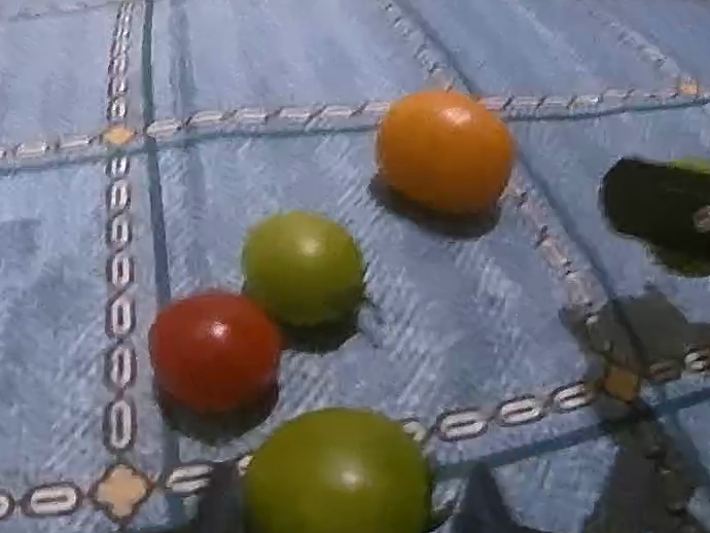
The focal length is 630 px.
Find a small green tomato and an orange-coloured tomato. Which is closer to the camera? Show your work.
Small green tomato: at (305, 267), depth ~ 14.6 cm
Orange-coloured tomato: at (444, 151), depth ~ 17.3 cm
Compare the depths: 14.6 < 17.3
Closer to the camera: small green tomato
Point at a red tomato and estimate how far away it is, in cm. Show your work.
Position in the image: (214, 349)
Opposite edges: (152, 367), (284, 340)
Size in the image = sqrt((284 - 152)**2 + (367 - 340)**2) = 135 px
Real size ~ 2.9 cm
Depth = focal length * real size / size in the image = 630 * 2.9 / 135 = 13.5 cm
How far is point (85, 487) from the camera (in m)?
0.126
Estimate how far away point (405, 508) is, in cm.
10.6
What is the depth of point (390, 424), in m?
0.114
